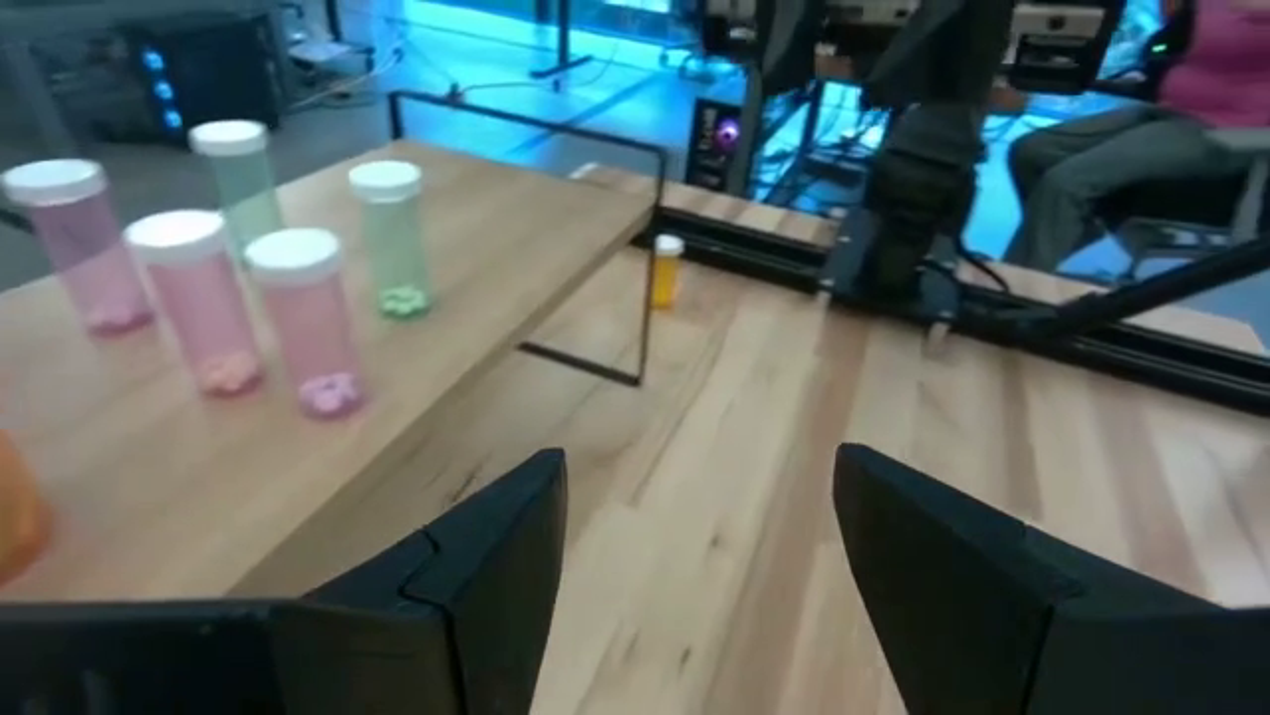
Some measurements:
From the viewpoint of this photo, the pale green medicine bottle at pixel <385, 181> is 24.7 centimetres away.
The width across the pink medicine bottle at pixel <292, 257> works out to 2.3 centimetres.
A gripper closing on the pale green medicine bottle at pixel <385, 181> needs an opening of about 2.2 centimetres.
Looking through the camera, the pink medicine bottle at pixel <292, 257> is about 19.3 centimetres away.
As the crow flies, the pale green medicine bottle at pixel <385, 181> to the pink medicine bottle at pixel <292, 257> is 6.6 centimetres.
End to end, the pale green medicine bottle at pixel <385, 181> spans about 6.6 centimetres.
